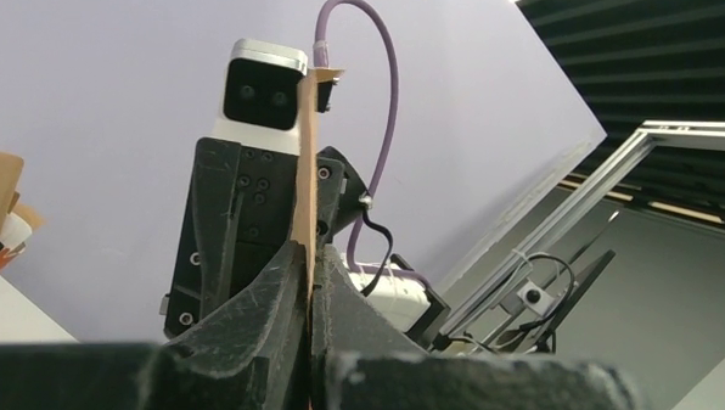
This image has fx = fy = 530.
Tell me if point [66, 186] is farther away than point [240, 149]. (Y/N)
Y
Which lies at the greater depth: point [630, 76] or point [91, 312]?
point [630, 76]
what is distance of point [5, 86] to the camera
28.6 inches
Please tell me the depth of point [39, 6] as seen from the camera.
28.4 inches
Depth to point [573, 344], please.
127.2 inches
